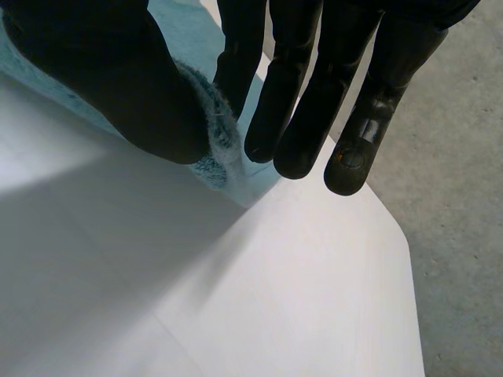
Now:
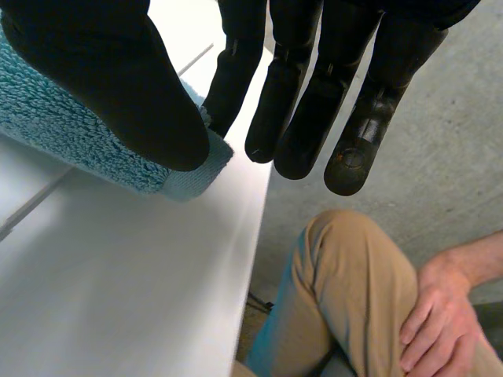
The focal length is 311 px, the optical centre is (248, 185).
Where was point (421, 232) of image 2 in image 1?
out of view
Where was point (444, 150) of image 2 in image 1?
out of view
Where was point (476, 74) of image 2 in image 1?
out of view
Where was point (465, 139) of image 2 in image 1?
out of view
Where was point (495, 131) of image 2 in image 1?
out of view
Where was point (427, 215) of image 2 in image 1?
out of view
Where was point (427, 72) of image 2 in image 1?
out of view
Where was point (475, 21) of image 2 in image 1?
out of view
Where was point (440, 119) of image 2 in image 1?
out of view
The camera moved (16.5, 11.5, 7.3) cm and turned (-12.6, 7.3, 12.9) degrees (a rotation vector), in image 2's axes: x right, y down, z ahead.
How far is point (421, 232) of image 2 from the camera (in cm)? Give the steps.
In image 1: out of view, so can't triangulate
Estimated depth ≈ 77.5 cm
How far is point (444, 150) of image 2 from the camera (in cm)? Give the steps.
In image 1: out of view, so can't triangulate
Estimated depth ≈ 63.9 cm
